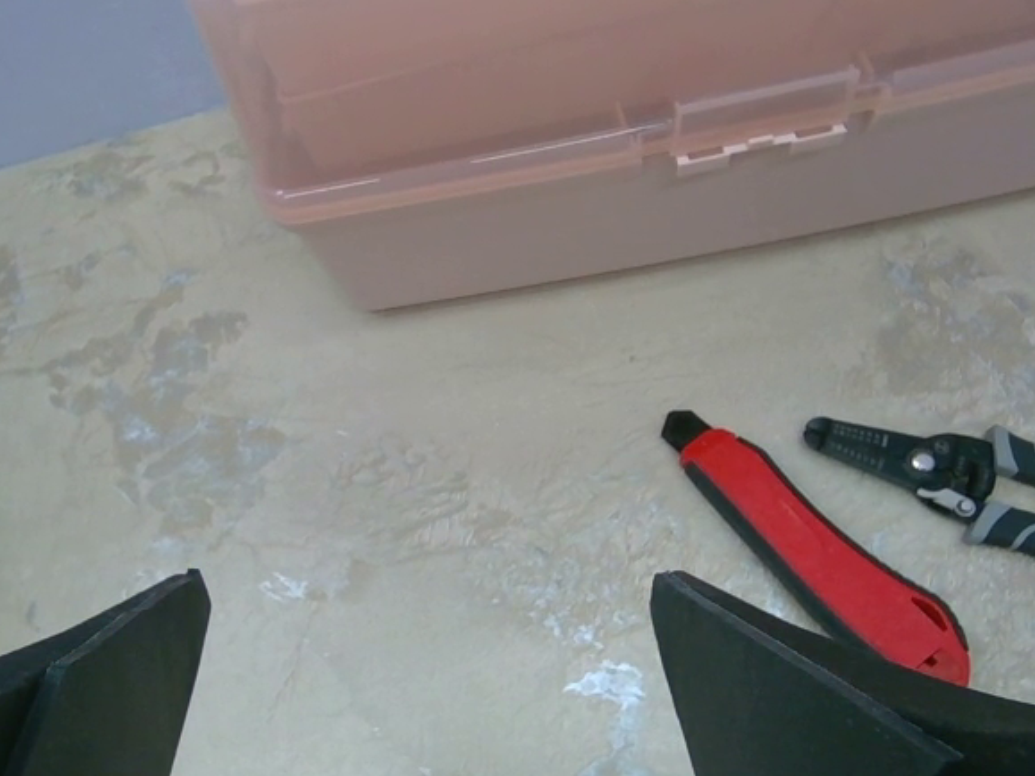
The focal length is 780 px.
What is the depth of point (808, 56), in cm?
30.3
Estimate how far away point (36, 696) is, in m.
0.084
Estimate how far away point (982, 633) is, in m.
0.317
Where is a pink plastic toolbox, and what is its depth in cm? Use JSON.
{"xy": [530, 118], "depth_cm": 32.2}
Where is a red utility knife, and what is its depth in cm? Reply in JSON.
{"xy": [871, 608], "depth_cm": 31.0}
